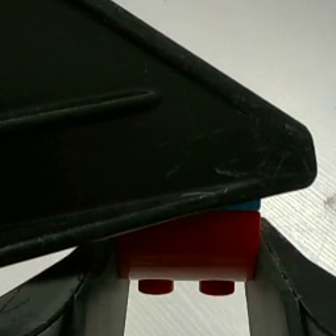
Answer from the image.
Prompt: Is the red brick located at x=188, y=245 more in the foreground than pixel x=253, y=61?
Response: yes

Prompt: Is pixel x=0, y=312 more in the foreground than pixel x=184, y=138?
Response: yes

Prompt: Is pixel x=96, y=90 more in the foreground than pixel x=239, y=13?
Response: yes

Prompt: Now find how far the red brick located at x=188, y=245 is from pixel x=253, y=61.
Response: 15.3in

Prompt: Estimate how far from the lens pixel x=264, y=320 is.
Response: 4.2in

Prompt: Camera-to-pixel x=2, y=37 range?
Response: 3.7in

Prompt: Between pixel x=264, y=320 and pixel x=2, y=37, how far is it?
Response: 3.0in

